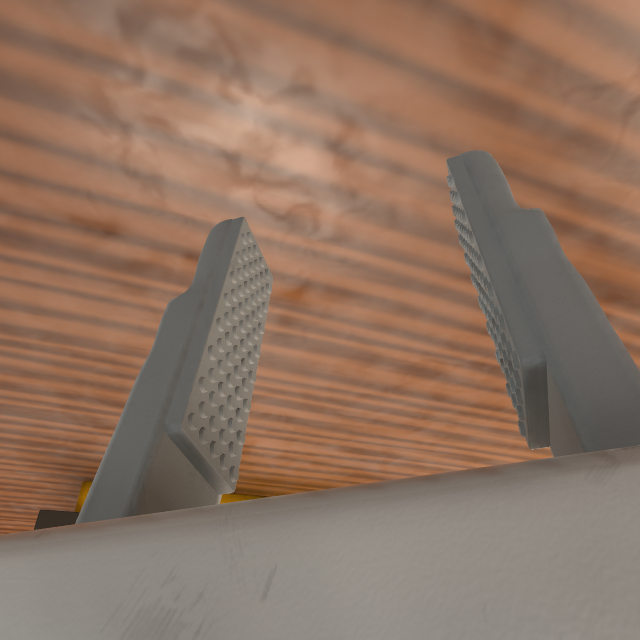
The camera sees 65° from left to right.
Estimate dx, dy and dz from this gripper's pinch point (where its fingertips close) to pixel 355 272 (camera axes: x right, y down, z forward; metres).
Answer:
(0.020, -0.007, 0.270)

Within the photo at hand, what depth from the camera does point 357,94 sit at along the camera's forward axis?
290mm

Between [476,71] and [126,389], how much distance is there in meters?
0.465

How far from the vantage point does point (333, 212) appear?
1.184 ft

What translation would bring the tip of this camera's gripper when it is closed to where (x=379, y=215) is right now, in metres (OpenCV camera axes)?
(0.034, -0.044, 0.222)

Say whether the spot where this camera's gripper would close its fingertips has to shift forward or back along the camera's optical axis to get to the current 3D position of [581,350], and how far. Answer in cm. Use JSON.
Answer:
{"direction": "back", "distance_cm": 7.5}

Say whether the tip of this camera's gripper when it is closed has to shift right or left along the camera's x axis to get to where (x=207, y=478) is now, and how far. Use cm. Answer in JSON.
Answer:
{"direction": "left", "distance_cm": 3.0}

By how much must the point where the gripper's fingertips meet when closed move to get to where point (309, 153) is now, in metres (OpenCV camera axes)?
(-0.016, -0.075, 0.179)

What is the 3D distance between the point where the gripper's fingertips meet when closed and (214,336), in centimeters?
6.2

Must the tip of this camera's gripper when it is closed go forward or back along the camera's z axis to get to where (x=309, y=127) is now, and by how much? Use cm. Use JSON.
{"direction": "forward", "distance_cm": 16.4}

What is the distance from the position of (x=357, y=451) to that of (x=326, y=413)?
0.130 metres

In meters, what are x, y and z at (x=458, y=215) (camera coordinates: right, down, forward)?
(0.031, -0.024, 0.113)

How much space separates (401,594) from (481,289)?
0.072 meters

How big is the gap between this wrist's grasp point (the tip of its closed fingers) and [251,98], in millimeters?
184

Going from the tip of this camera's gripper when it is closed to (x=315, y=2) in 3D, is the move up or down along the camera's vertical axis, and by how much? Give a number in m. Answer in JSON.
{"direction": "up", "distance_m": 0.127}

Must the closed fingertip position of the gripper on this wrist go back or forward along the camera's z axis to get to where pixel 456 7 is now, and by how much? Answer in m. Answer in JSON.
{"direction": "forward", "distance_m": 0.112}

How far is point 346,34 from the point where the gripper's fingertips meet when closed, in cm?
17.0

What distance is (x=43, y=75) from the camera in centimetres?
27.8

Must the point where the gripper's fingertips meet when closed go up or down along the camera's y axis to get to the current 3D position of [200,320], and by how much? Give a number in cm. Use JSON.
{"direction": "down", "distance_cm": 3.2}

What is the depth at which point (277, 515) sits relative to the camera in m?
0.050
